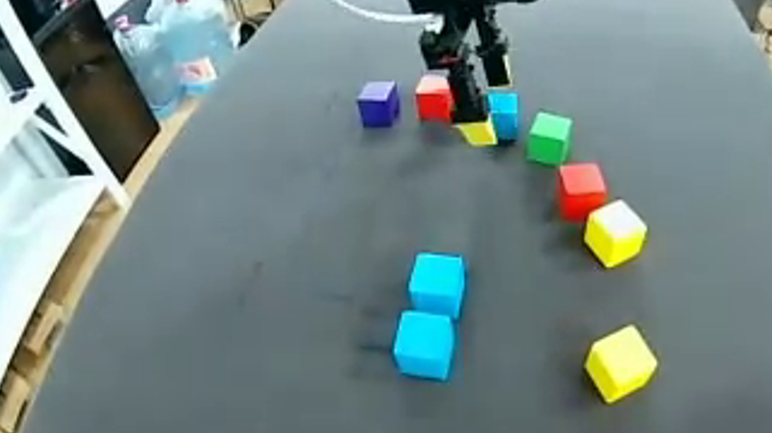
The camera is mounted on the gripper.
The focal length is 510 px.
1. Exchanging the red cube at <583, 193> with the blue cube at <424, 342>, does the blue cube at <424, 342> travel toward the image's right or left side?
right
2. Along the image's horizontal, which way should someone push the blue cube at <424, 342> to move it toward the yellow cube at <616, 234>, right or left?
right
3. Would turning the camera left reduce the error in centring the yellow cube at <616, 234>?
no
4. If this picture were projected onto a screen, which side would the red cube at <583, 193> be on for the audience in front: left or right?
right
